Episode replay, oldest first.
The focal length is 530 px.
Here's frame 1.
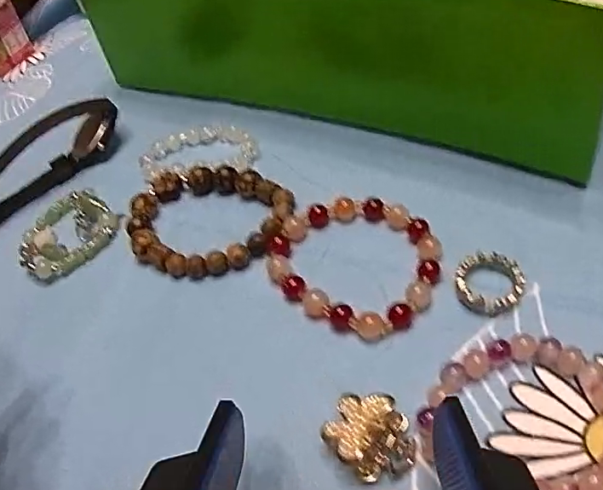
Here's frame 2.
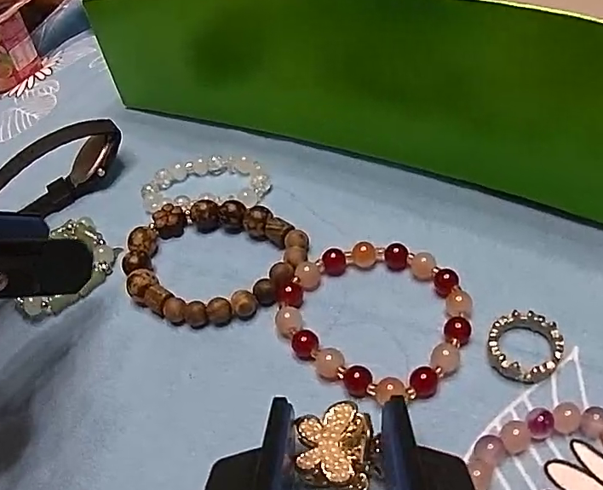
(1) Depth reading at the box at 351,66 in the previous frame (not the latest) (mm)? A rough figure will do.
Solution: 202 mm
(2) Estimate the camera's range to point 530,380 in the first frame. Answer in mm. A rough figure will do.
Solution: 136 mm
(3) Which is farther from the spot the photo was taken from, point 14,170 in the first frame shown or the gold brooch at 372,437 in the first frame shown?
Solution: point 14,170 in the first frame shown
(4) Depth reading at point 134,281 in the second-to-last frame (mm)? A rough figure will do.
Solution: 192 mm
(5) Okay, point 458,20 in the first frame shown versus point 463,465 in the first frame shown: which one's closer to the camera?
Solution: point 463,465 in the first frame shown
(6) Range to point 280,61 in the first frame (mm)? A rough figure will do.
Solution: 222 mm
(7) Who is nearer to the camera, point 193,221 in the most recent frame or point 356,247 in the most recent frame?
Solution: point 356,247 in the most recent frame
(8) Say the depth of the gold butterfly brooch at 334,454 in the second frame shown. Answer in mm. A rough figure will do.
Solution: 119 mm
